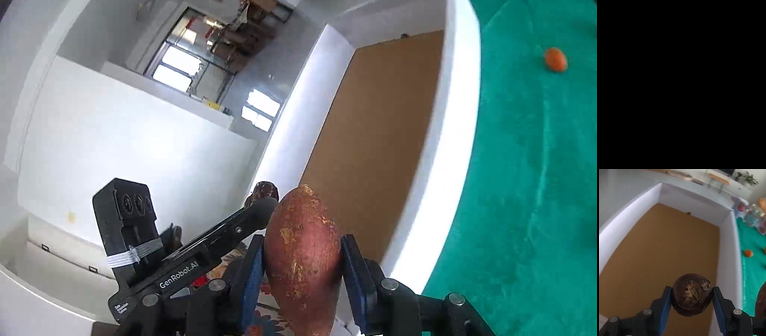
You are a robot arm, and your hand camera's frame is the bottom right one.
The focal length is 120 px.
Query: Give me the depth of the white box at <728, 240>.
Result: 345 millimetres
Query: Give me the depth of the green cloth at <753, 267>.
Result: 406 millimetres
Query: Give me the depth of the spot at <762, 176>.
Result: 1914 millimetres
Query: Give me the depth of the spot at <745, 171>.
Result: 2003 millimetres
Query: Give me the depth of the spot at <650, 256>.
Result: 303 millimetres
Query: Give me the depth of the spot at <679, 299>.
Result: 101 millimetres
